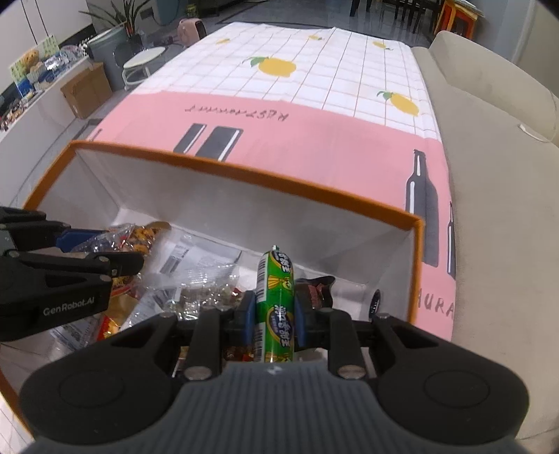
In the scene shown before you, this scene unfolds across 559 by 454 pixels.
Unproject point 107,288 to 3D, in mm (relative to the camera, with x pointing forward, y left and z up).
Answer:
(115, 88, -27)

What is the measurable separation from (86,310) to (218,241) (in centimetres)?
15.6

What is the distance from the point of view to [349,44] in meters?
0.508

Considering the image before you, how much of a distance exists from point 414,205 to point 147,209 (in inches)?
11.48

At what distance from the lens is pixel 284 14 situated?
1937mm

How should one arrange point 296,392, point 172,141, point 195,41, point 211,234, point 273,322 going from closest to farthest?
point 296,392 < point 273,322 < point 211,234 < point 172,141 < point 195,41

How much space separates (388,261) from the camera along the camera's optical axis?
0.163m

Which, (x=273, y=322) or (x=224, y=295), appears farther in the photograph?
(x=224, y=295)

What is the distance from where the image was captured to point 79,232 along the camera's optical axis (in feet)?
0.519

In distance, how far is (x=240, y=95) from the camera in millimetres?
381

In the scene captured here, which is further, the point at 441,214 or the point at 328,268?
the point at 441,214

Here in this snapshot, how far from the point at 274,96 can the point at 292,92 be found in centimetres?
3.1

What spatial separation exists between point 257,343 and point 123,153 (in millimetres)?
168

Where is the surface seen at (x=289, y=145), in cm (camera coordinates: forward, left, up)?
(31.5, -1.7, 11.4)

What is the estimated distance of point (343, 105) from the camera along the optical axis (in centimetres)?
36.1

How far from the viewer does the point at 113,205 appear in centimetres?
26.5

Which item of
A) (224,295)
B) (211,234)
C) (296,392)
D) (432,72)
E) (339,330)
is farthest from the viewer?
(432,72)

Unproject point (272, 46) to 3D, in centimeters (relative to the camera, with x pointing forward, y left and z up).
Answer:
(49.4, 0.8, 44.2)

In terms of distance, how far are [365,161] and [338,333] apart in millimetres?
270

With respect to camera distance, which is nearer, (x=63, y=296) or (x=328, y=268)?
(x=63, y=296)

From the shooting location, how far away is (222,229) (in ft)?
0.740

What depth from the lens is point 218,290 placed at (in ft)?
0.571

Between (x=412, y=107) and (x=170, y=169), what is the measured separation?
1.339ft
